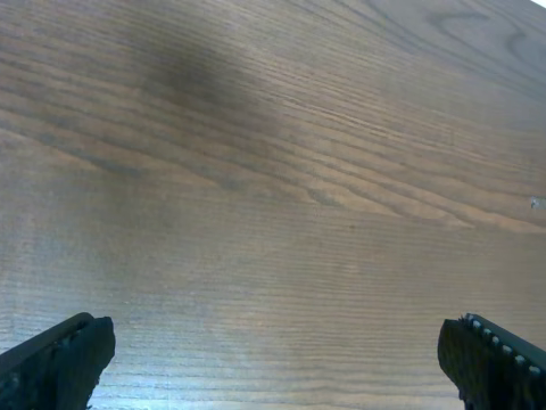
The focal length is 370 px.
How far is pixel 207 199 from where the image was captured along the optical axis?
29.5 cm

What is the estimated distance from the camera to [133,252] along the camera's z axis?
268mm

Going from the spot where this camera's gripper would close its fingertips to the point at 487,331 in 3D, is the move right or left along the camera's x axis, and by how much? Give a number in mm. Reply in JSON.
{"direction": "right", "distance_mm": 45}

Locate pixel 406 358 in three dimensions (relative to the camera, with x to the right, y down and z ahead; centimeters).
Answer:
(12.5, 14.3, 34.2)

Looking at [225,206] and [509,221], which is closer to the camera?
[225,206]

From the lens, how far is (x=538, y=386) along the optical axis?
0.062m

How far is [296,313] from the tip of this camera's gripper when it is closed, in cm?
22.0

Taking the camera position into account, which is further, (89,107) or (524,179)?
(524,179)

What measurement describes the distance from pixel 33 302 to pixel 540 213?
1.765ft

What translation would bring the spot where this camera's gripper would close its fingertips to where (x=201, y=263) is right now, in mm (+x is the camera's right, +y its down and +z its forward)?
(-55, 11, 190)

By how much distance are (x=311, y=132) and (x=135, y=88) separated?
0.154 m

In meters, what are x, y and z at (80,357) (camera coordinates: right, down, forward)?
(-0.041, 0.032, 0.079)

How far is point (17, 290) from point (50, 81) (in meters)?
0.146

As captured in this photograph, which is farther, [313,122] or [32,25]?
[313,122]

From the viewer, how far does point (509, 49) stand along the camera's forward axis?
48.6cm

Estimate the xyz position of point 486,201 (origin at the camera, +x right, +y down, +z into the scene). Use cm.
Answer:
(24.5, -0.5, 41.8)

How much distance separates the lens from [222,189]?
0.988 feet

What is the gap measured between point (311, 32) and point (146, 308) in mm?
292

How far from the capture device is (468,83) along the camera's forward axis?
44.2cm

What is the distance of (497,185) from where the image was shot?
1.413 ft

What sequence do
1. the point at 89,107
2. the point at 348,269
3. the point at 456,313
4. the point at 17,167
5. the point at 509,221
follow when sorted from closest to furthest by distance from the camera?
the point at 17,167 → the point at 89,107 → the point at 348,269 → the point at 456,313 → the point at 509,221

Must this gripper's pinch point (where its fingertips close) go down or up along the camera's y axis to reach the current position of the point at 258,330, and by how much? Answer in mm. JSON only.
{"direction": "down", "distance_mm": 66}

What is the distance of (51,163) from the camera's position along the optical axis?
0.843 feet

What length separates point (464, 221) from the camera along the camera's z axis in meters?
0.400

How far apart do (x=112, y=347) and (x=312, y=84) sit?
30.9 cm

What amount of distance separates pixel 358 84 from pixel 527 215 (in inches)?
10.62

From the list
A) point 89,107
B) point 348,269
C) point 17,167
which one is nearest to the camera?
point 17,167
